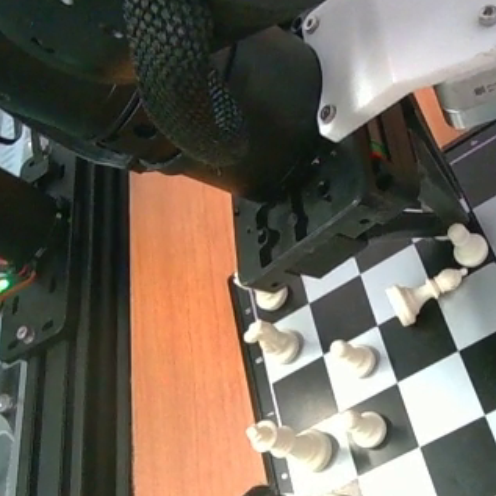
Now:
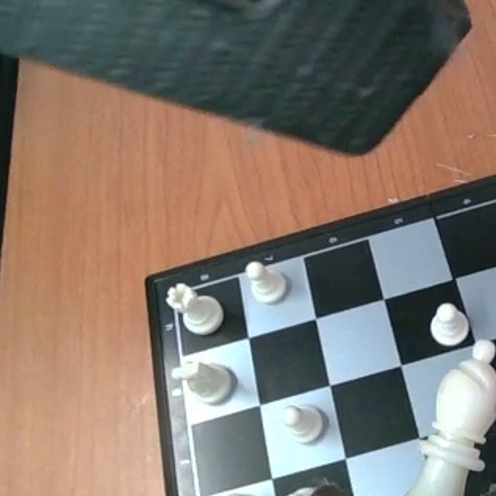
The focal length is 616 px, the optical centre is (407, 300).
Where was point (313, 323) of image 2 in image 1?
[358, 277]
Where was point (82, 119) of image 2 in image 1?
[174, 176]
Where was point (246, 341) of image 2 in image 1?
[307, 306]
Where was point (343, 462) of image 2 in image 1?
[395, 385]
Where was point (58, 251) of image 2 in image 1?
[168, 279]
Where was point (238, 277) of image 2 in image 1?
hidden
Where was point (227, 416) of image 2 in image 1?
[299, 370]
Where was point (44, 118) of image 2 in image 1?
[149, 183]
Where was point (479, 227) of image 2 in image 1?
[487, 160]
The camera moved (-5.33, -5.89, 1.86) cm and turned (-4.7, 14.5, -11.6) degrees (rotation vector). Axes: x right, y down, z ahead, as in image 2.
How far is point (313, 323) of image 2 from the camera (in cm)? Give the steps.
In image 1: (358, 277)
Lens distortion: small
With the camera's turn undone = (358, 277) rotated by (4.7, -14.5, 11.6) degrees = (206, 197)
Shift in y = 197 - 323 = -126 px
Pixels from centre = 197 - 300 = -103 px
Depth = (focal length * move down - pixels from centre * move ahead) / shift = (616 * (-5.89) - (-103) * 1.86) / (-126) = (-3628.24 - (-191.58)) / (-126) = -3436.66 / (-126) = 27.3 cm
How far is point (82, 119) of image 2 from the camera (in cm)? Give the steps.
In image 1: (174, 176)
Lens distortion: small
With the camera's turn undone = (174, 176) rotated by (4.7, -14.5, 11.6) degrees = (7, 31)
Shift in y = 31 - 119 = -88 px
Pixels from centre = 31 - 300 = -269 px
Depth = (focal length * move down - pixels from centre * move ahead) / shift = (616 * (-5.89) - (-269) * 1.86) / (-88) = (-3628.24 - (-500.34)) / (-88) = -3127.9 / (-88) = 35.5 cm
